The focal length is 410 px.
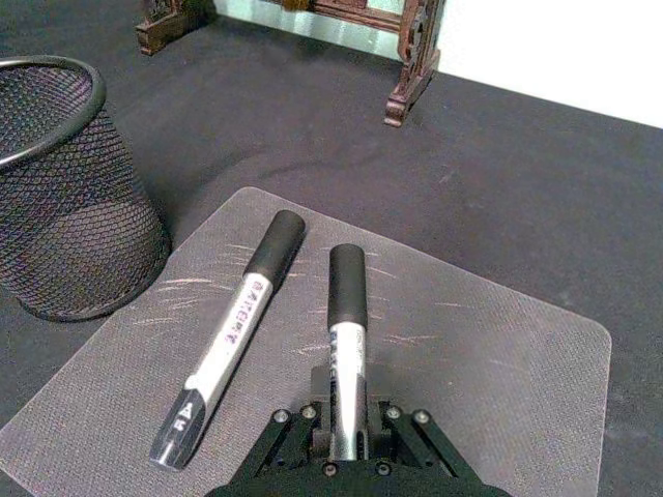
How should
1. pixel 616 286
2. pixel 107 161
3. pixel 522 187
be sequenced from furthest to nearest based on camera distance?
pixel 522 187
pixel 616 286
pixel 107 161

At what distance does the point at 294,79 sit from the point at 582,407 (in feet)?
1.040

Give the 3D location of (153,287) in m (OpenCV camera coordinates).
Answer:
(-0.094, 0.021, 0.218)

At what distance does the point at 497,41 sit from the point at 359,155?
162 millimetres

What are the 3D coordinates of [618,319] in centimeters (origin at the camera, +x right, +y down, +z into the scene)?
(15.0, 3.7, 20.9)

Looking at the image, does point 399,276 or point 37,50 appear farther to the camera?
point 37,50

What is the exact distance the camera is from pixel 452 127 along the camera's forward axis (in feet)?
1.033

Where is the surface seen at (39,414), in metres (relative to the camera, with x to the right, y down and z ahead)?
(-0.127, 0.073, 0.177)

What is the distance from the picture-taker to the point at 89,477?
16.2 cm

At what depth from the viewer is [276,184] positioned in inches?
10.65

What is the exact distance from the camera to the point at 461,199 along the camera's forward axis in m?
0.264

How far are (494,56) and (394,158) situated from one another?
0.145 m

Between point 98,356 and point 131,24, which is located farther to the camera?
point 131,24

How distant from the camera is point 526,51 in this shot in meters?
0.326

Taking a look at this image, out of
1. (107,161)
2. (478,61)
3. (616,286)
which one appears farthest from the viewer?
(478,61)

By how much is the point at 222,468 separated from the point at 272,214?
0.141 metres

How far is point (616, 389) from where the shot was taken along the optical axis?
0.612 feet

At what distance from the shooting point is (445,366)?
0.631 ft

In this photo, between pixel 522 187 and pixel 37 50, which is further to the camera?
pixel 37 50

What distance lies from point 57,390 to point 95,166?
104mm

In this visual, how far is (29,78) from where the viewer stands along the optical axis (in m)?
0.189

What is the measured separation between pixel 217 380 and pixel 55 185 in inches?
3.97

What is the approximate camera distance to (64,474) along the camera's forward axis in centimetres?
16.3
